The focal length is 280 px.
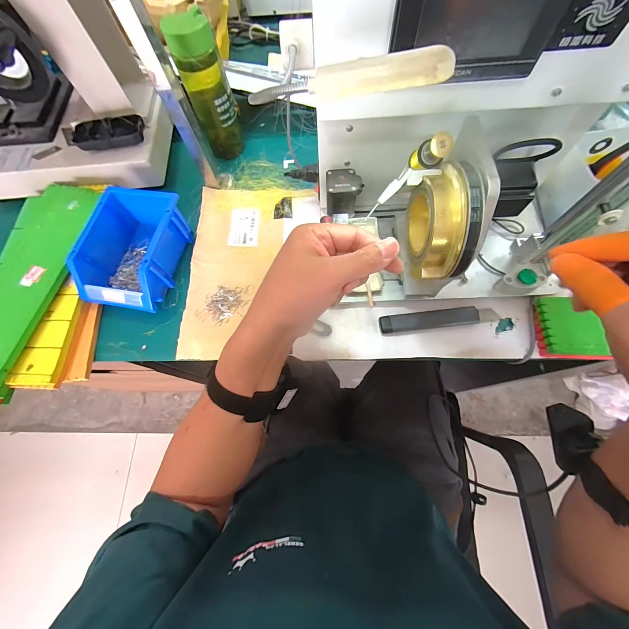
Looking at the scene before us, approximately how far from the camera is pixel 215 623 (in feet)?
0.623

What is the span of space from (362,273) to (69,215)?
20.61 inches

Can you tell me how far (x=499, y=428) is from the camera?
102.2cm

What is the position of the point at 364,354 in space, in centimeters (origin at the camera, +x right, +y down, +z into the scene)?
(7.4, 5.9, 41.4)

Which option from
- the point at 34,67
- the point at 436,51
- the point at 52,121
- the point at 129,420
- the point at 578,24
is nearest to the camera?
the point at 436,51

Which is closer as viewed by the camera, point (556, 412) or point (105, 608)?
point (105, 608)

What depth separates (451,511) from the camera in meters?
0.484

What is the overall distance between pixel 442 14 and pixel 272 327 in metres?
0.287

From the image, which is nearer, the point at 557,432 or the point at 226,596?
the point at 226,596

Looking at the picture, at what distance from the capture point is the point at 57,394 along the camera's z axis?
119.7 cm

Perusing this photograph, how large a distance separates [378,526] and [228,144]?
65.6cm

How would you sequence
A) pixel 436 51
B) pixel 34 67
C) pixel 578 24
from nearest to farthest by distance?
pixel 436 51, pixel 578 24, pixel 34 67

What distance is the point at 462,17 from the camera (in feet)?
0.745

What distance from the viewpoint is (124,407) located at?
3.763ft

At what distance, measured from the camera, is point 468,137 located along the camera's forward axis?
11.18 inches

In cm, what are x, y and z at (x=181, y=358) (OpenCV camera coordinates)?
(-20.2, 6.7, 42.6)

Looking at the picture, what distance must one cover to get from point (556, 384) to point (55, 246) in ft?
4.907

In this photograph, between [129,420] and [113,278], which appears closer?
[113,278]

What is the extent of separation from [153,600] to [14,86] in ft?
2.173

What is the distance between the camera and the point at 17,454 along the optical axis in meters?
1.197

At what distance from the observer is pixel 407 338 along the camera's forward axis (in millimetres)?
415

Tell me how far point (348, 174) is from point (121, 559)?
1.551 ft

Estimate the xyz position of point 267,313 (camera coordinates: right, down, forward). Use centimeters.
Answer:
(-3.7, -0.1, 22.5)
